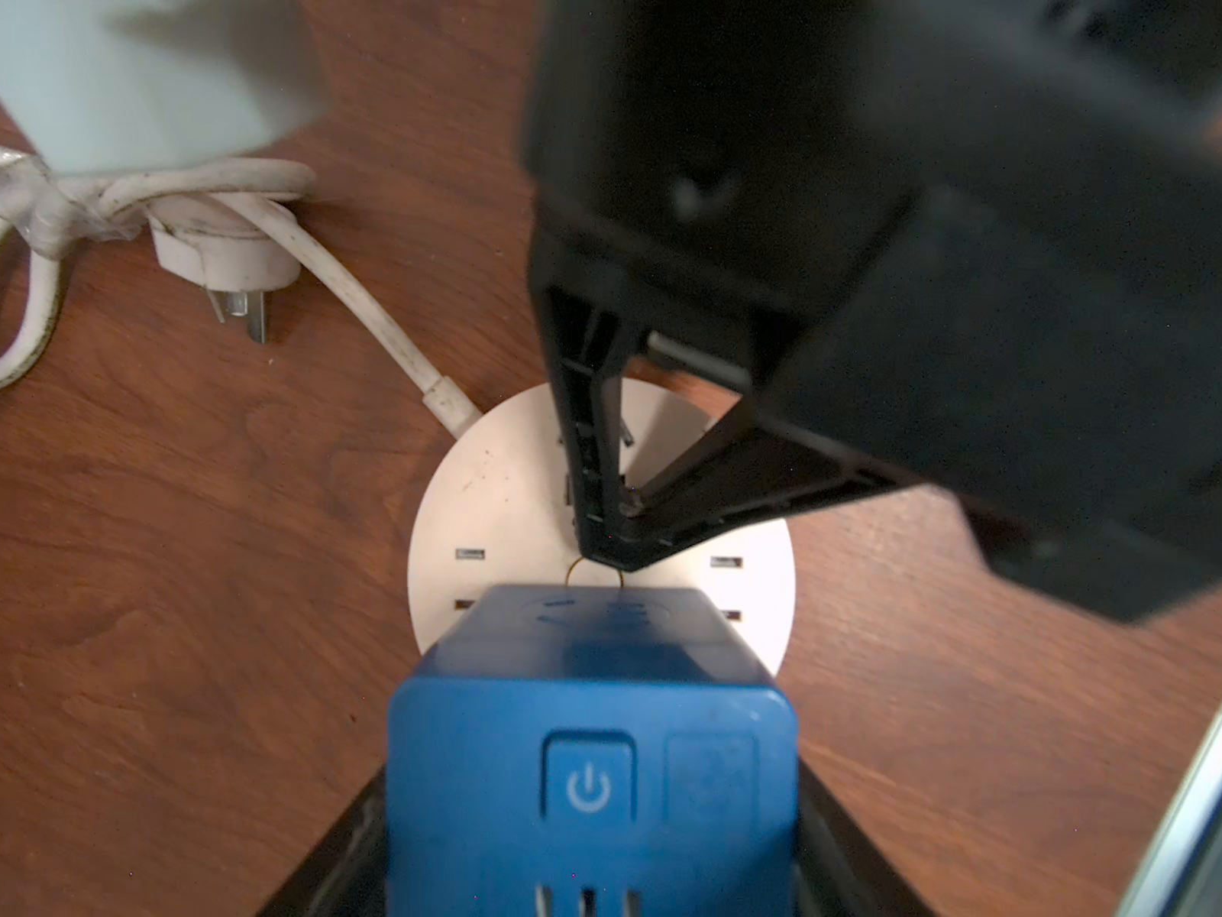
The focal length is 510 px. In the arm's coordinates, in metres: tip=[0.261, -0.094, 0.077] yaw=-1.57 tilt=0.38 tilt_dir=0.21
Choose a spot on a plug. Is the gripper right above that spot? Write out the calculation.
Plug: pixel (588, 715)
Spot straight below the gripper: (594, 755)
Error right in the picture ≈ 0.001 m
Error up in the picture ≈ 0.020 m
Picture right, in the arm's axes = (cos(yaw), sin(yaw)) = (cos(-1.57), sin(-1.57)) = (0.001, -1.000)
Picture up, in the arm's axes = (-sin(yaw), cos(yaw)) = (1.000, 0.001)
Move = error right · picture right + error up · picture up = 0.001 · (0.001, -1.000) + 0.020 · (1.000, 0.001) = (0.020, -0.001) m
Goal = tip + move = (0.261, -0.094) + (0.020, -0.001) = (0.281, -0.095) m
Distance to move = √(0.020² + (-0.001)²) = 0.02002 m
Lined up (within 0.02 m)? 0.02002 ≥ 0.02, so no
